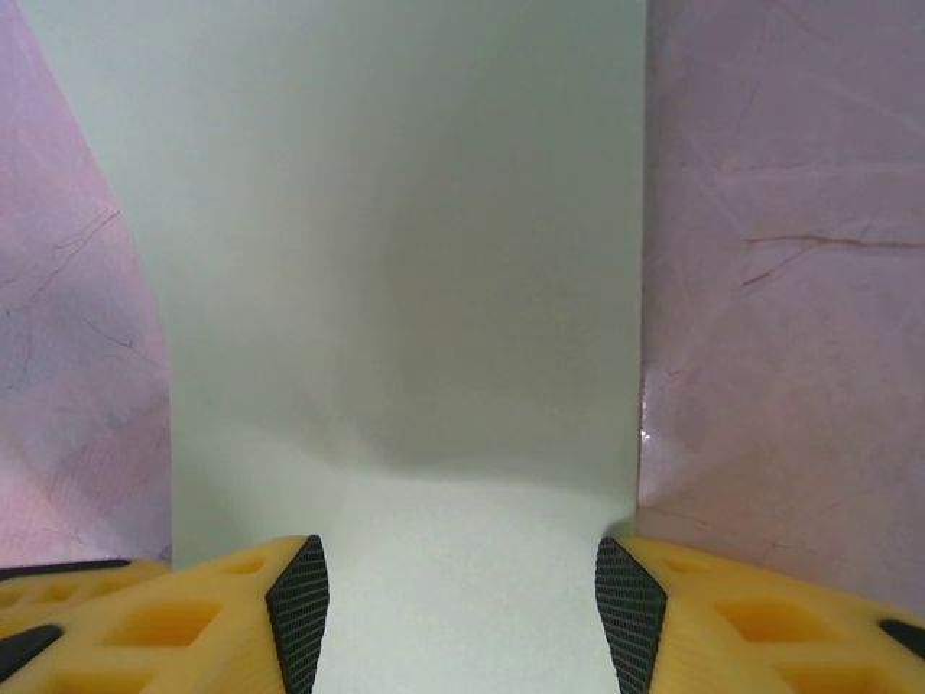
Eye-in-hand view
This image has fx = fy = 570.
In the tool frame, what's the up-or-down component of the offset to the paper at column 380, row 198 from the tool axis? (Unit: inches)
up: 2.2 inches
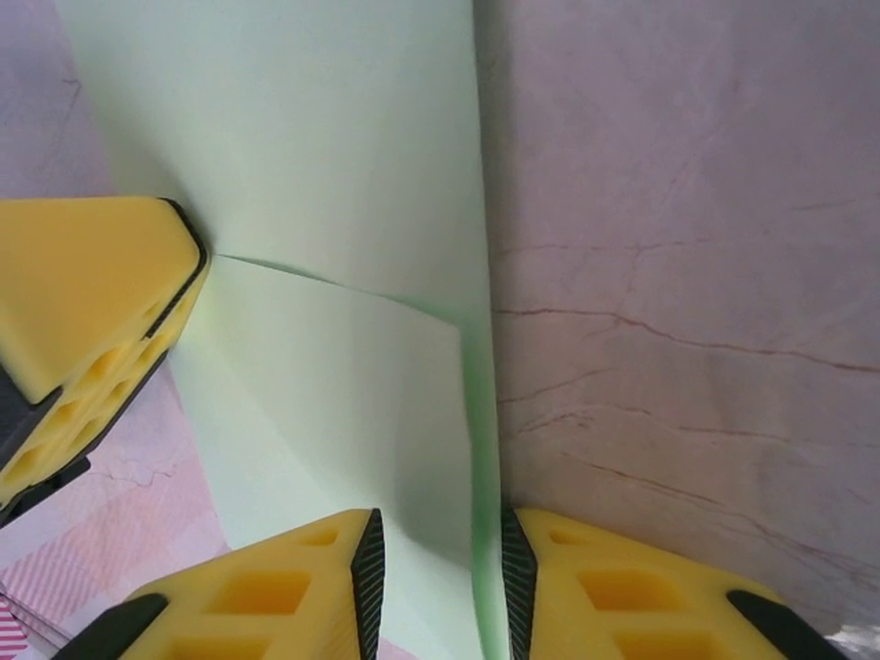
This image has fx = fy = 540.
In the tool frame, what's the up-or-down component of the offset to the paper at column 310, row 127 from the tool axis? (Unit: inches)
up: 2.5 inches
